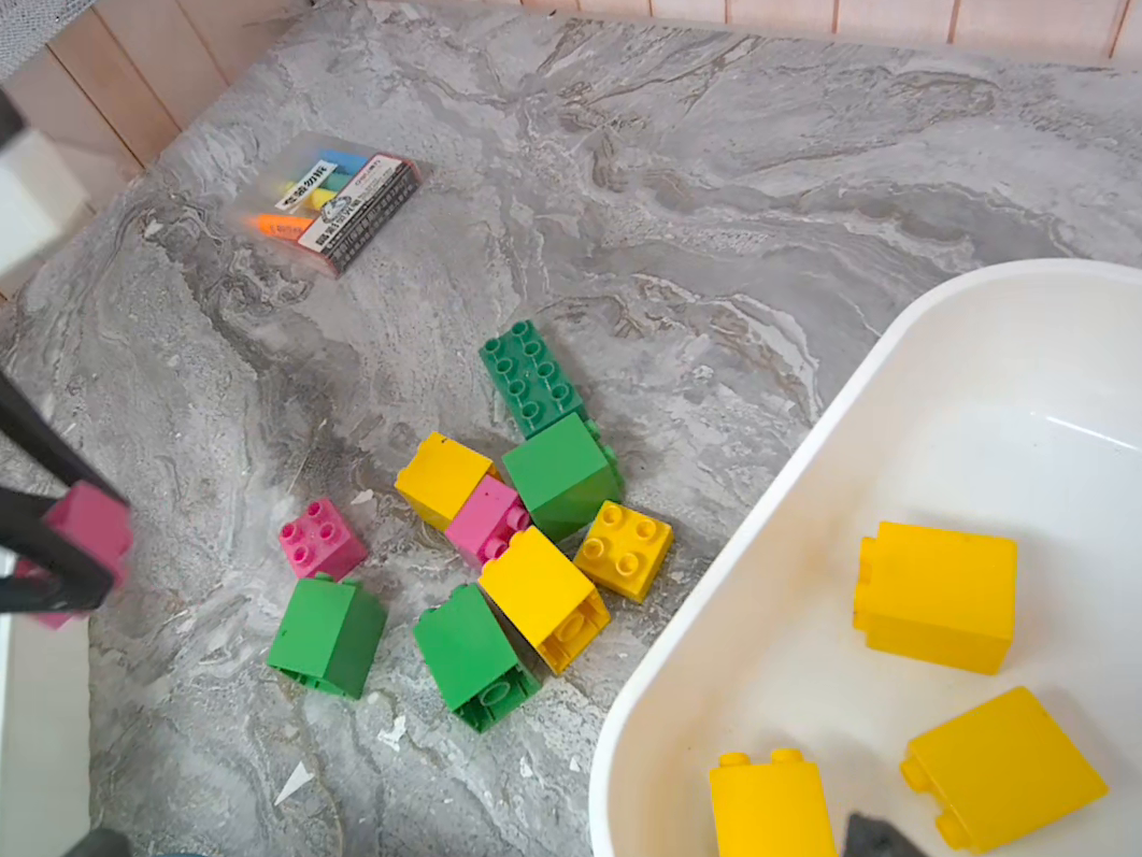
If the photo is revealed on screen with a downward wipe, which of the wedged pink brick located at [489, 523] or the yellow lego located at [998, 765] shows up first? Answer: The wedged pink brick
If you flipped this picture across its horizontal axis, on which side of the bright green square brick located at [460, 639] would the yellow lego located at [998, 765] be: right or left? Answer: Right
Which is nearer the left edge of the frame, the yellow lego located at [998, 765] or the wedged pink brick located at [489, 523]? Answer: The wedged pink brick
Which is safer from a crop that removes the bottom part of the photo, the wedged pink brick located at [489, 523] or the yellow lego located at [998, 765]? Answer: The wedged pink brick
